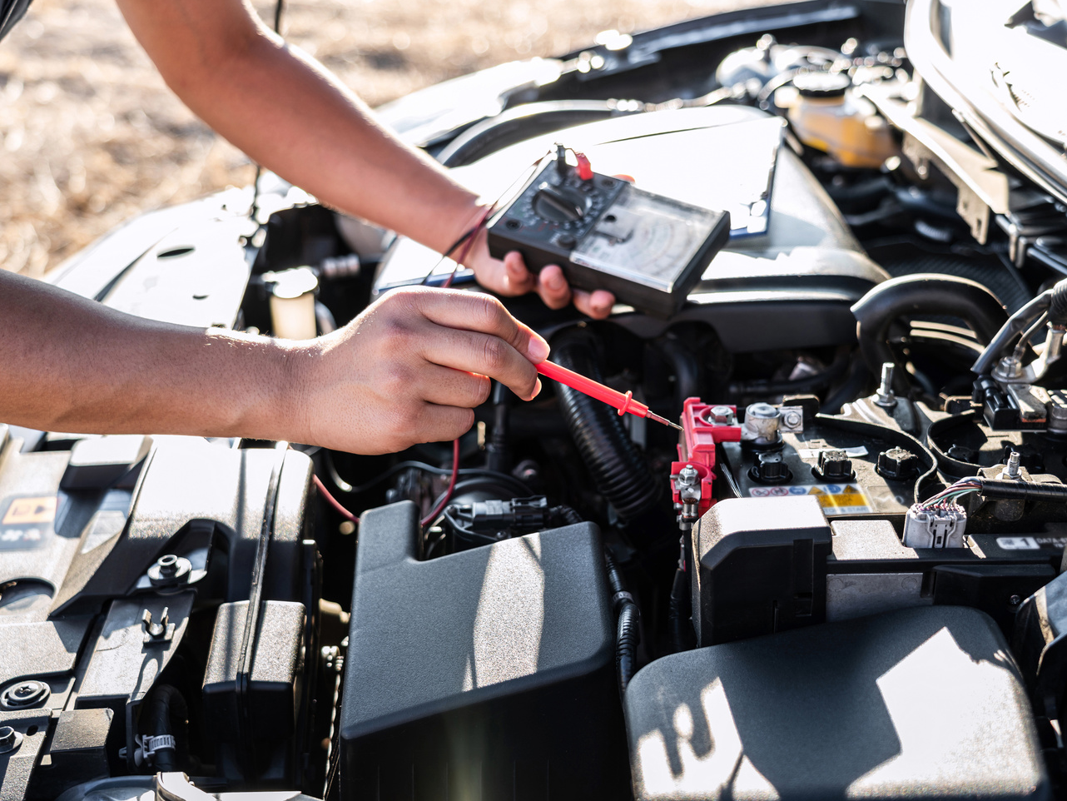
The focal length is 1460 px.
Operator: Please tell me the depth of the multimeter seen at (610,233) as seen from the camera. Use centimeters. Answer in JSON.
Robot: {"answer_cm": 94.4}
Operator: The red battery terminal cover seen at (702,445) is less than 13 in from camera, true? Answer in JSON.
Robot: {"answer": false}
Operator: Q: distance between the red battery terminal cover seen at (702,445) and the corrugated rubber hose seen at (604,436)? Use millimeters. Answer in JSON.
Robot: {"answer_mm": 129}
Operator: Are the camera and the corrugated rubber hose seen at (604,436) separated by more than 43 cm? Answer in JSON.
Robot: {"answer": true}
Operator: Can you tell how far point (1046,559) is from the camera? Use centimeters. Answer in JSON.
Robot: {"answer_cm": 70.0}
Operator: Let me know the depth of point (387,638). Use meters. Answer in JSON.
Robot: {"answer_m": 0.740}
